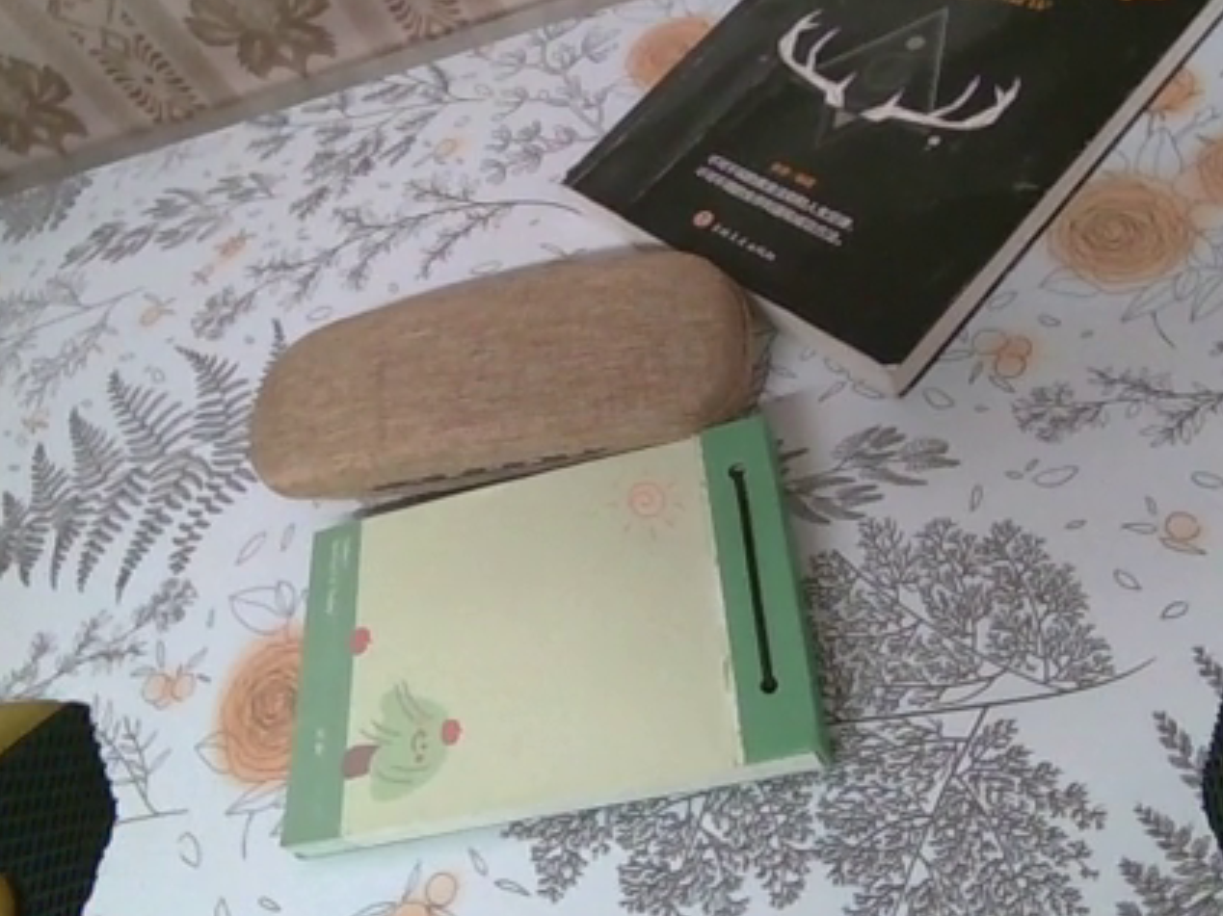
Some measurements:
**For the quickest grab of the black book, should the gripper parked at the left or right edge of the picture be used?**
right

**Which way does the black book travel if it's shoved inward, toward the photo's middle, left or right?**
left

